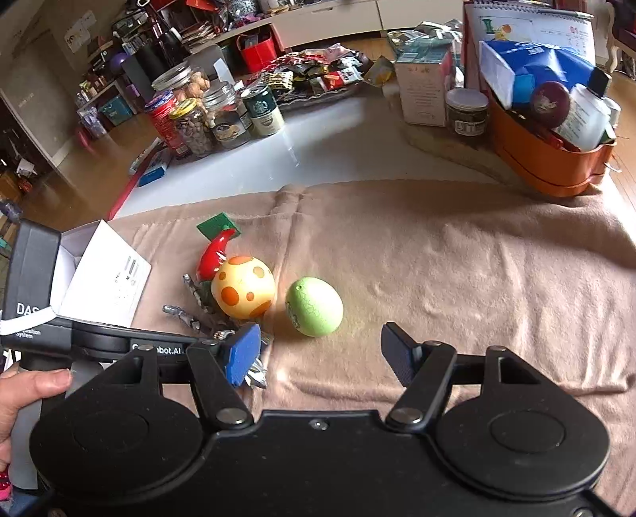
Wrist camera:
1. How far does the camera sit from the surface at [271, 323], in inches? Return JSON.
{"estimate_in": 11.5}
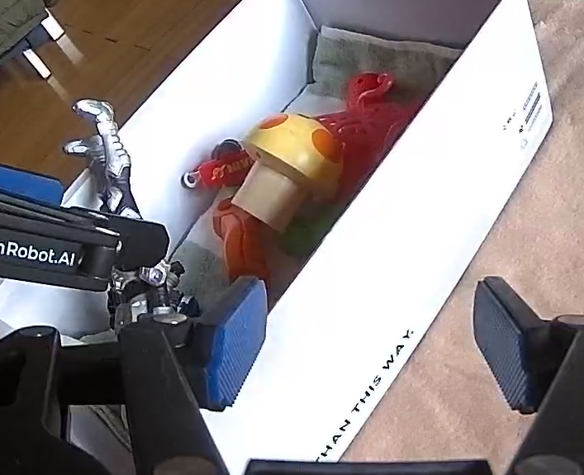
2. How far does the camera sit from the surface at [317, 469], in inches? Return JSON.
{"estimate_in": 2.5}
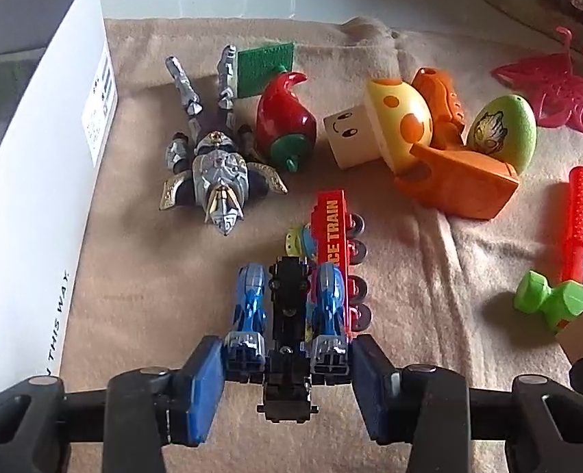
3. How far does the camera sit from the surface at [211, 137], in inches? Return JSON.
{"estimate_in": 13.1}
